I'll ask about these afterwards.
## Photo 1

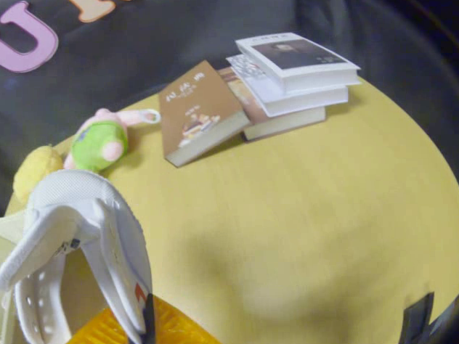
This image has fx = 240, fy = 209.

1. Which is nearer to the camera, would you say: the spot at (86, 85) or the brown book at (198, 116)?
The brown book at (198, 116)
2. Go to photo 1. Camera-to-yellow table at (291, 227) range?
32.2 centimeters
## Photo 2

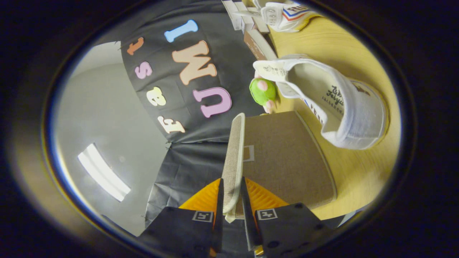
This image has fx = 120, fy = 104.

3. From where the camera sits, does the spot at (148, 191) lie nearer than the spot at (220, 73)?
No
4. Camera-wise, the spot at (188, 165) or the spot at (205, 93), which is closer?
The spot at (205, 93)
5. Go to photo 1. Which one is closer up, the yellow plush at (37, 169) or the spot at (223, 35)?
The yellow plush at (37, 169)
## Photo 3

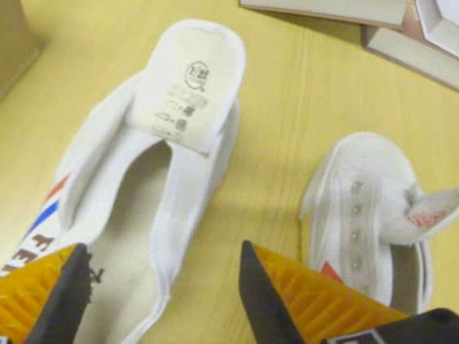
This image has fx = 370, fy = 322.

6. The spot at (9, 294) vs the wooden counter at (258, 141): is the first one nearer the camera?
Yes
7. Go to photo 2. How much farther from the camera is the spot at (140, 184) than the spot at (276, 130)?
80.6 centimeters
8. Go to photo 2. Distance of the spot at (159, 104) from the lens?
106.7 centimeters
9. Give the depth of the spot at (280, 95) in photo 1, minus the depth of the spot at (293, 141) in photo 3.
10.6 centimeters
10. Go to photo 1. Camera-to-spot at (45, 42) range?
50.0 centimeters
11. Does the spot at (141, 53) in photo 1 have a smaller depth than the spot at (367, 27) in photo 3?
No
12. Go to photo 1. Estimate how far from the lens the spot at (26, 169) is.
45.8 centimeters
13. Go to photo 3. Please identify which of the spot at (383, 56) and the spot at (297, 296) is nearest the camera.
The spot at (297, 296)
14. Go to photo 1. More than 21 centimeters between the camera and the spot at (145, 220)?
Yes
